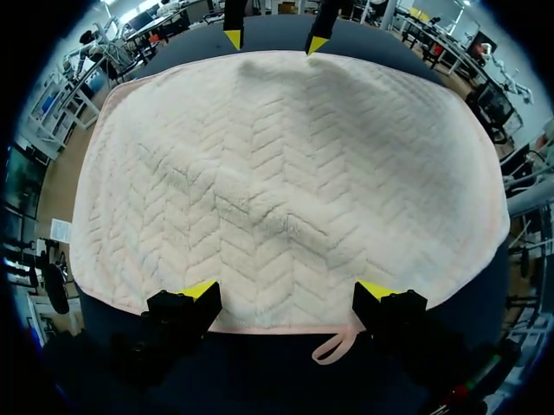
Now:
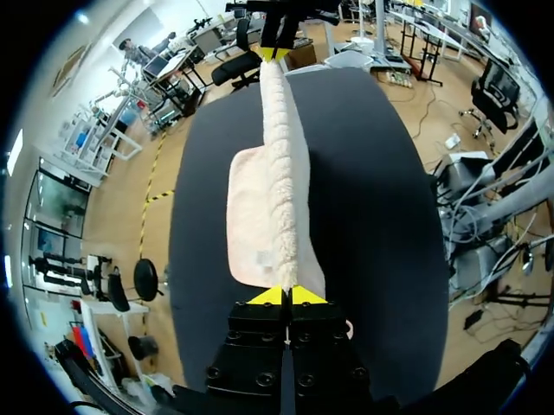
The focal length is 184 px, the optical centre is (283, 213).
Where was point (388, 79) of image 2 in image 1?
hidden
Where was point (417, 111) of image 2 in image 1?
hidden
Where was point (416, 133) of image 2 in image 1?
hidden
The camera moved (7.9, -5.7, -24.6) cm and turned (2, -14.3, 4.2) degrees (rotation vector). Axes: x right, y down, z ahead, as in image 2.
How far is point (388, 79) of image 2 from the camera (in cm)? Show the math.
Same point in image 1: hidden, so can't triangulate
Depth ≈ 122.8 cm
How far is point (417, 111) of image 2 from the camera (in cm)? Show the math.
Same point in image 1: hidden, so can't triangulate
Depth ≈ 107.0 cm
